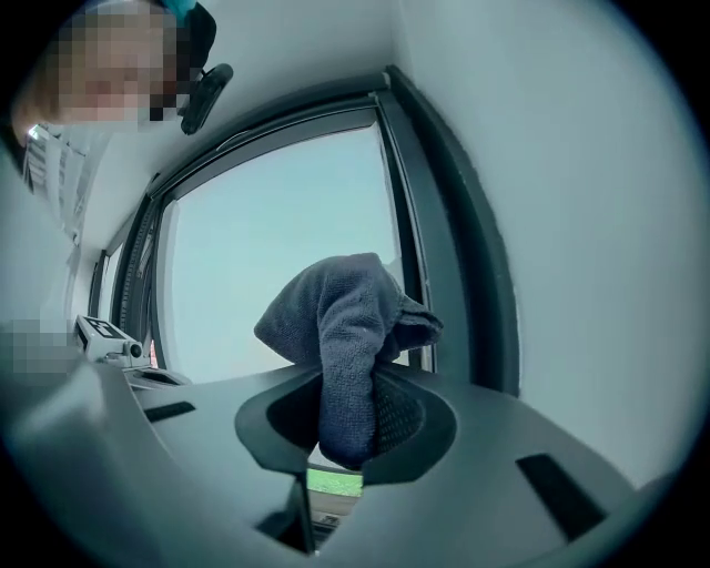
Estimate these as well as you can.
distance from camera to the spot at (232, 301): 35.7 centimeters
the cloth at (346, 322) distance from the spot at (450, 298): 9.7 centimeters
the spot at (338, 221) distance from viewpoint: 34.1 centimeters
